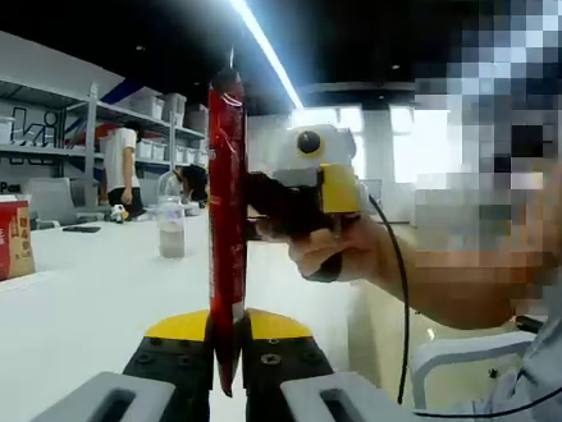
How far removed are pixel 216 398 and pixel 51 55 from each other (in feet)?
11.487

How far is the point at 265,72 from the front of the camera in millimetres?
4013

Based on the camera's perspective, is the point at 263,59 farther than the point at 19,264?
Yes

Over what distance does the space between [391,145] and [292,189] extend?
516.3cm

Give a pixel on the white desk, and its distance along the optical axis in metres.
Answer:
[28, 338], 0.204 metres

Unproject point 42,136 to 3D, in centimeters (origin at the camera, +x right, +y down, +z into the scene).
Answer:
(-249.1, -75.4, 193.5)

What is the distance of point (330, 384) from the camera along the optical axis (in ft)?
0.197

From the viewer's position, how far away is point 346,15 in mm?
2360

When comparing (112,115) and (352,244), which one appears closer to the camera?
(352,244)

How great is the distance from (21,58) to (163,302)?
3.094 meters

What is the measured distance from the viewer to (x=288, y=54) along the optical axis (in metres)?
3.370

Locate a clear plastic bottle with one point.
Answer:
(172, 225)

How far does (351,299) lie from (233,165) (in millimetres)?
434

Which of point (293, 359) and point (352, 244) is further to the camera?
point (352, 244)

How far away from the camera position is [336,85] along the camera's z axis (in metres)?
4.491

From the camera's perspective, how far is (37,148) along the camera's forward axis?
151.1cm

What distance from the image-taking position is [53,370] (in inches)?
6.84

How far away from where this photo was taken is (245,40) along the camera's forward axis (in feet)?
9.665

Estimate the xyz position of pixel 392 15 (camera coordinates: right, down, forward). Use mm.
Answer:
(1297, -1981, 2121)
